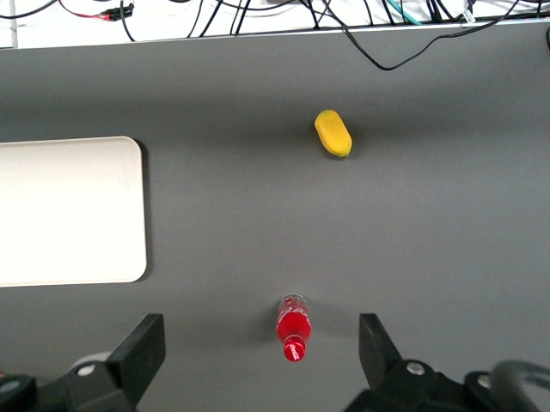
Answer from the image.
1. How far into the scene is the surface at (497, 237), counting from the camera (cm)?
Approx. 59.5 centimetres.
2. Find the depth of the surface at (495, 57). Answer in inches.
Approx. 23.4 inches.
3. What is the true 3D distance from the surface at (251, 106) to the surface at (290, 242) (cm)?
Approx. 25.9 centimetres.
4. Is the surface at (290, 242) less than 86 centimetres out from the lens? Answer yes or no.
Yes.
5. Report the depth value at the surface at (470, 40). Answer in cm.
Approx. 59.5 centimetres.
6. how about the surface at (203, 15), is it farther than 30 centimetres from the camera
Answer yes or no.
Yes.
